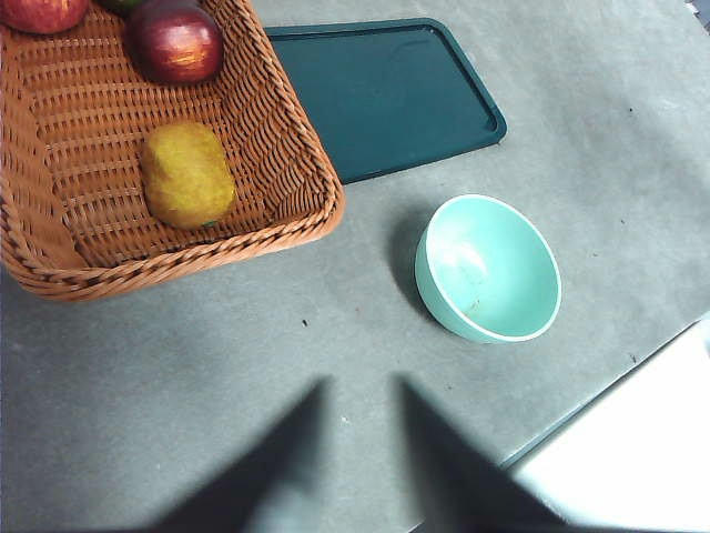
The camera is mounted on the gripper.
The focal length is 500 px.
<question>What's the distance from my viewpoint to the dark red fruit at 176,41?</question>
<answer>13.4 inches</answer>
<question>How far is the spot at pixel 254,102 from me, looking through this camera?</question>
<answer>14.6 inches</answer>
<question>Tell me the distance from the camera to the spot at pixel 594,365.</question>
<answer>17.8 inches</answer>
<question>For this image, determine the depth of the wicker basket at 290,210.</question>
<answer>14.1 inches</answer>
<question>is the spot at pixel 617,270 further away than 14 inches from cam
True or false?</question>
<answer>True</answer>
<question>Which is closer to where the photo was taken from, the spot at pixel 239,478 or the spot at pixel 477,177?</question>
<answer>The spot at pixel 239,478</answer>
